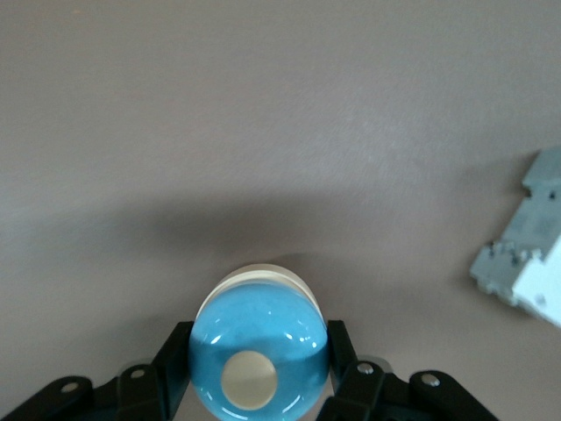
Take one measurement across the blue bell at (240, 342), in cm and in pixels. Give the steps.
Physical size ≈ 5.4 cm
Edge pixels: (189, 342), (327, 342)
Size in the image = 327 − 189 = 138 px
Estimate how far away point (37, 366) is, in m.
0.181
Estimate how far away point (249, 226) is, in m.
0.175
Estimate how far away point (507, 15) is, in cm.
16.5
